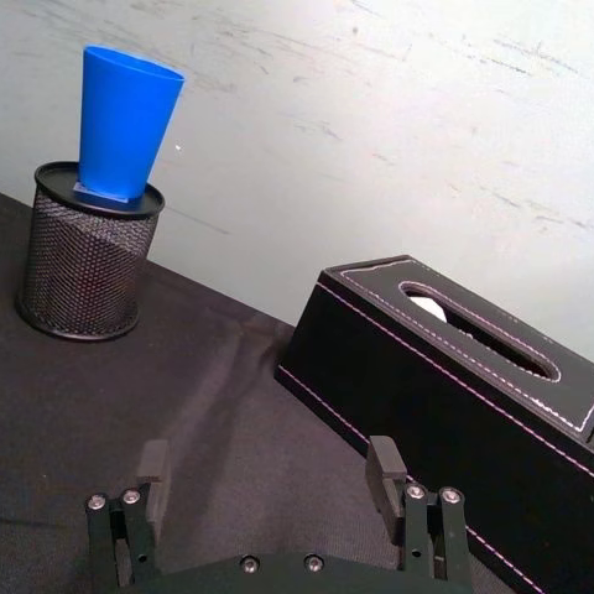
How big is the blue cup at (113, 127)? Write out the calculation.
Real size ≈ 9.6 cm
Edges: (92, 191), (137, 56)
Size in pixels = sqrt((137 - 92)^2 + (191 - 56)^2) = 142 px
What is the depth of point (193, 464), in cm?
27.4
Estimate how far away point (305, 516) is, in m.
0.266
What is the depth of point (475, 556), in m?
0.280
